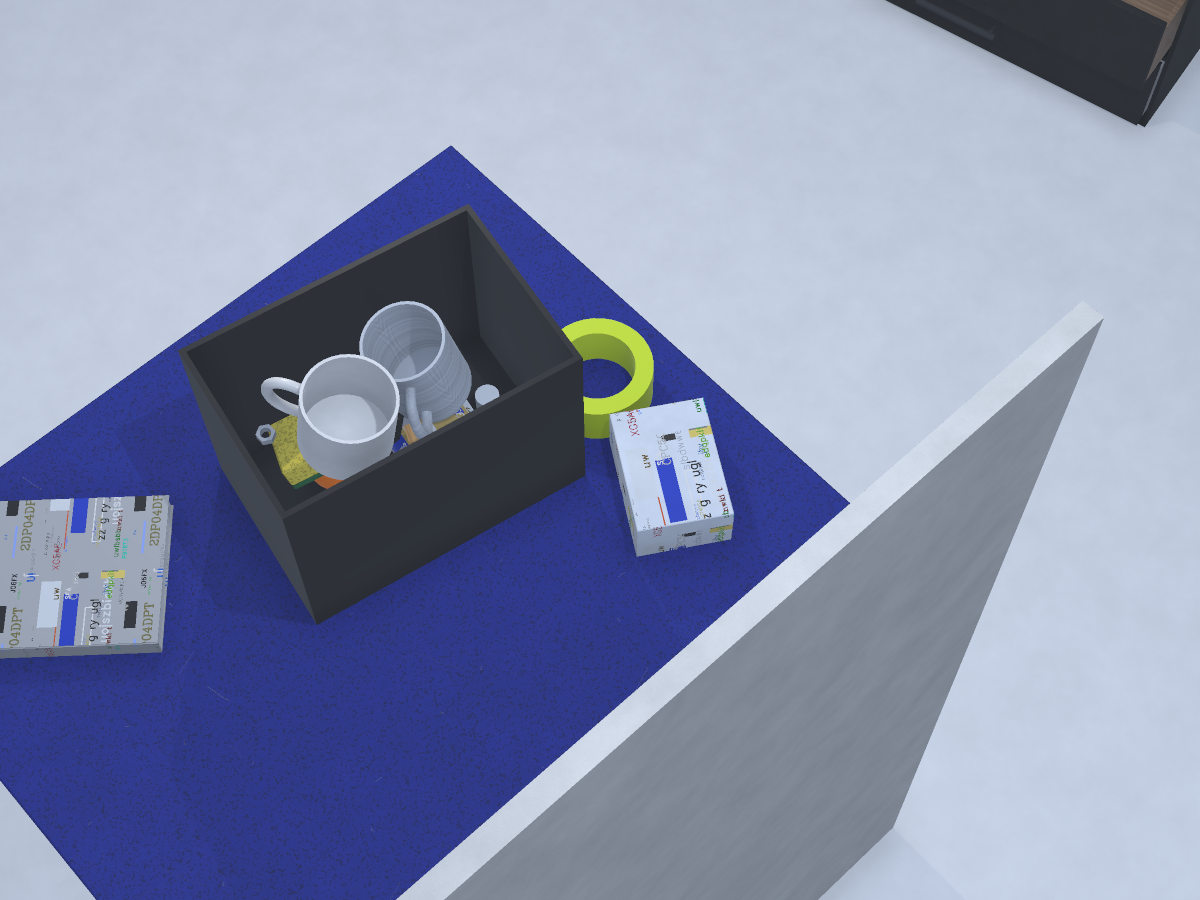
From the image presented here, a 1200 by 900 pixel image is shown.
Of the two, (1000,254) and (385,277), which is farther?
(1000,254)

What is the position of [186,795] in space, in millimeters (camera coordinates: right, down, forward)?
(-374, 313, 1733)

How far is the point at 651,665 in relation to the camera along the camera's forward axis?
1.793 meters

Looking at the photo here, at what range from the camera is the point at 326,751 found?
1753 millimetres

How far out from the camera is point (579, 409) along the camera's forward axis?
1.773m

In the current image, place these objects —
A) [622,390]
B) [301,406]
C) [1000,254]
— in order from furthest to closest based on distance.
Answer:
[1000,254], [622,390], [301,406]

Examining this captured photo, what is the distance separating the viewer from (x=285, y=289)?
6.562 ft

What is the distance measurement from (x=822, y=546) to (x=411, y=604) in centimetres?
63.3

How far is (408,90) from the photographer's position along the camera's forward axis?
2.974 m

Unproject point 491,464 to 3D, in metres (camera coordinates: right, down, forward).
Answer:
(-0.100, 0.013, 1.760)

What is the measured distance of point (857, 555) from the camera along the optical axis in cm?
133.1

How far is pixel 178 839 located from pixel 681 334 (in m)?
1.262

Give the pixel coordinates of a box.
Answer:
(670, 477)

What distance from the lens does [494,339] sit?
6.307 feet

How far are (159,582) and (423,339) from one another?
33.9 cm

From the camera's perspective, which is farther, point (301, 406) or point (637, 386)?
point (637, 386)

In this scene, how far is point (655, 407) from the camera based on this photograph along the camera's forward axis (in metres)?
1.865

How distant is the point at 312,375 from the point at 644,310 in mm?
1153
